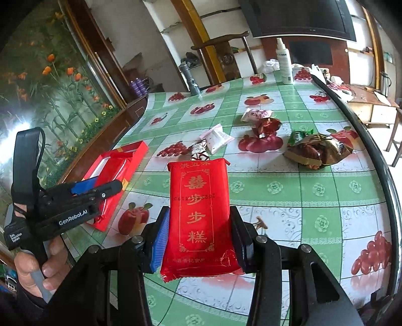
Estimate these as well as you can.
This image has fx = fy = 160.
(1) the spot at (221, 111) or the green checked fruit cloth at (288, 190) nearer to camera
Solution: The green checked fruit cloth at (288, 190)
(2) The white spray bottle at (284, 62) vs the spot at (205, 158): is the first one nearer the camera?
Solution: No
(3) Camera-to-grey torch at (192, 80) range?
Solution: Approximately 60.1 cm
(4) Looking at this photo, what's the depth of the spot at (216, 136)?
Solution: Approximately 31.4 cm
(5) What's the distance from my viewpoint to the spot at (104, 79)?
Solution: Approximately 114.9 cm
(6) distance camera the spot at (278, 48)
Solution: Approximately 33.9 cm
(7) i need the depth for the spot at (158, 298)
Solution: Approximately 14.8 cm
